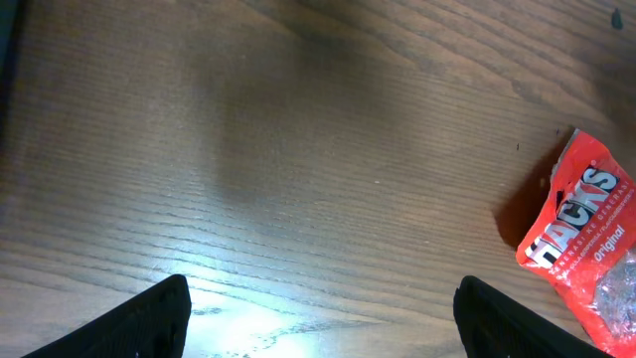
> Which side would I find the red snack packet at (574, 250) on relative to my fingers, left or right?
Right.
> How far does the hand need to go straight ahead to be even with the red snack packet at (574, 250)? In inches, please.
4.2 inches.
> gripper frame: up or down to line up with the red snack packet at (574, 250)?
Down.
